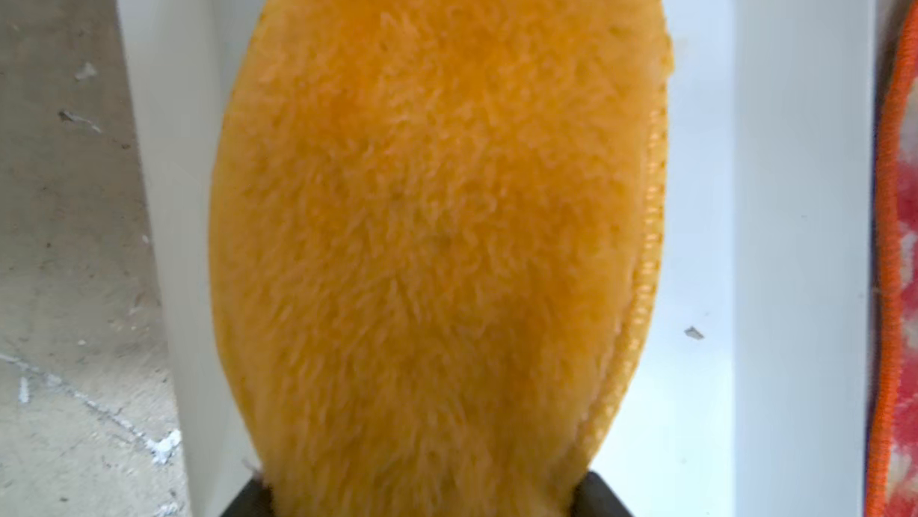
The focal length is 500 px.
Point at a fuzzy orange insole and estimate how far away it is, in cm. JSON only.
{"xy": [439, 179], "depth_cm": 8.1}
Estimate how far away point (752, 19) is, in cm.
17.5
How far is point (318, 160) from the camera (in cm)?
8.2
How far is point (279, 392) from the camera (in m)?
0.083
